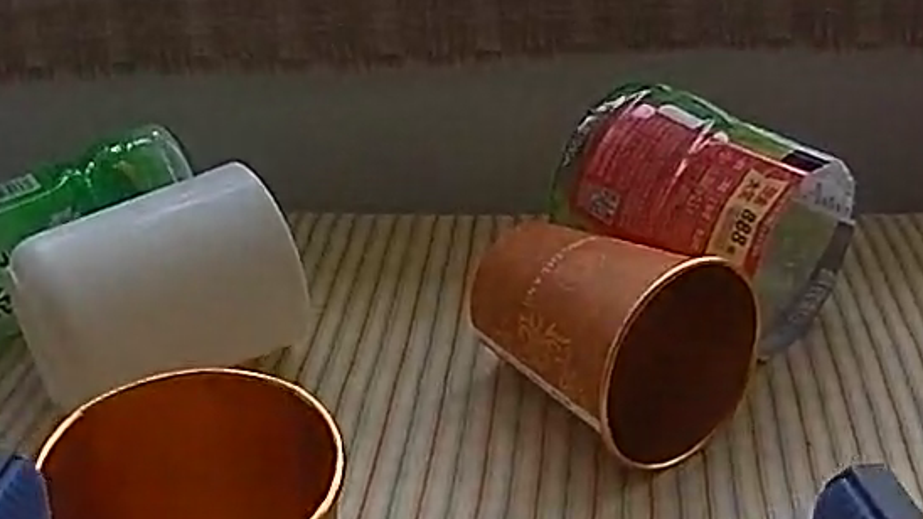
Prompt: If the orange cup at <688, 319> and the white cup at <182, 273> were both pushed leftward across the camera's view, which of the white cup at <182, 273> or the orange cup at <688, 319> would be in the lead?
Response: The white cup.

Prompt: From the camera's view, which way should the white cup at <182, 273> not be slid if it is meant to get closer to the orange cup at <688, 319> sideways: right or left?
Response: Left.

